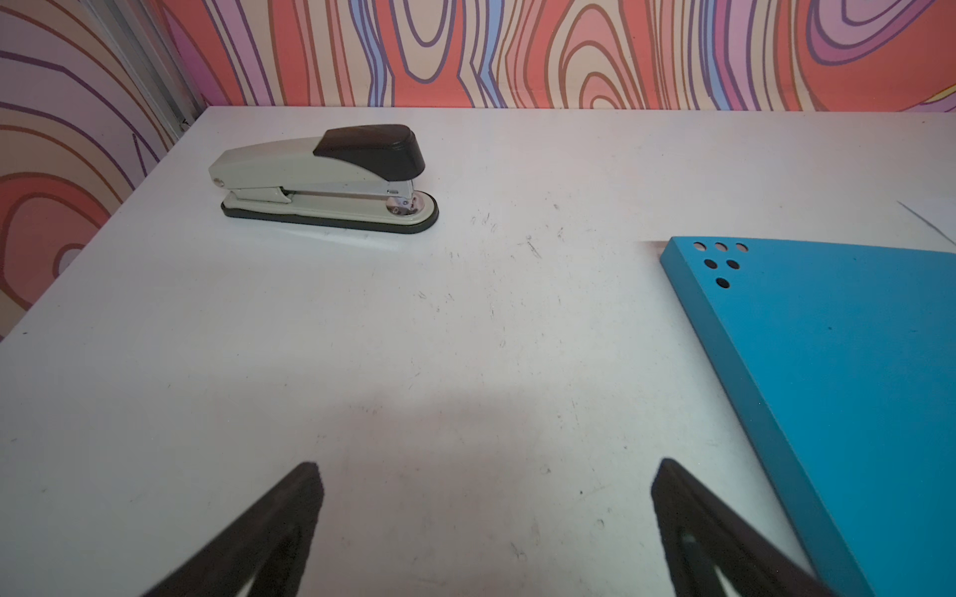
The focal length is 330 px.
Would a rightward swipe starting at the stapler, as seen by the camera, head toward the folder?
Yes
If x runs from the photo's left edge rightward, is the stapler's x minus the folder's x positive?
No
